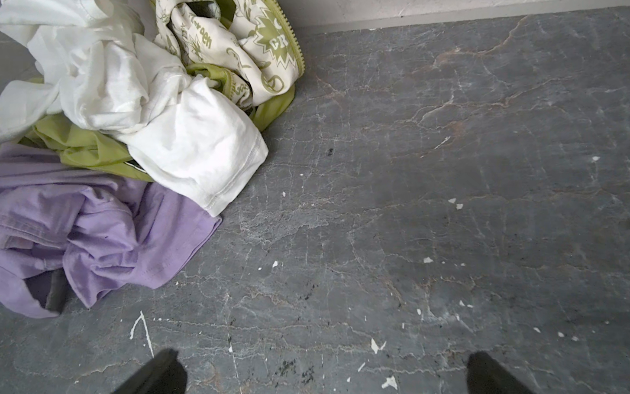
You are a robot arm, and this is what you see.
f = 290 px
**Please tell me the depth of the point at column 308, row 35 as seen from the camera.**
Approximately 38.7 cm.

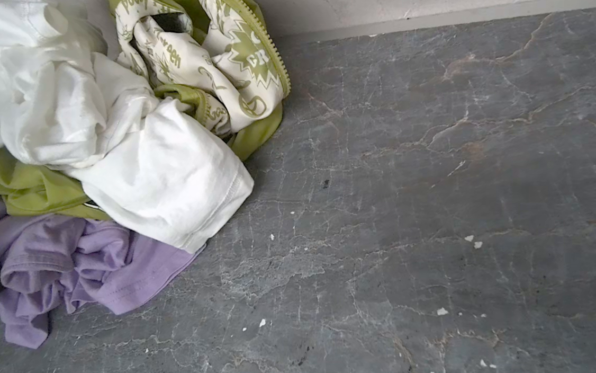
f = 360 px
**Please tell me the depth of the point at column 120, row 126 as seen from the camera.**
Approximately 29.8 cm.

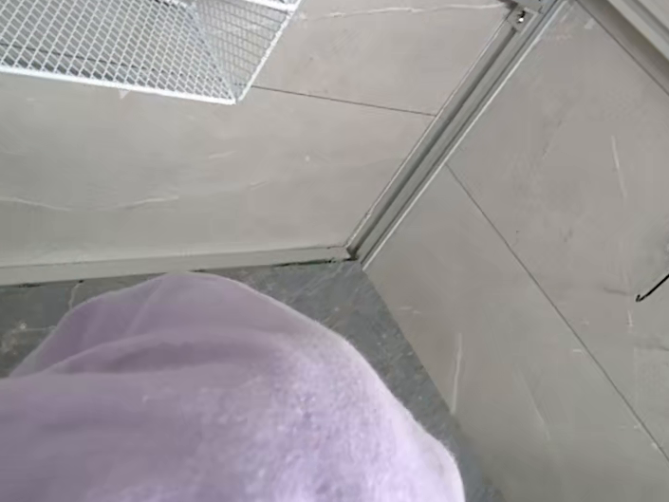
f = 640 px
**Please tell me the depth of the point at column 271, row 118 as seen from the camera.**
Approximately 71.1 cm.

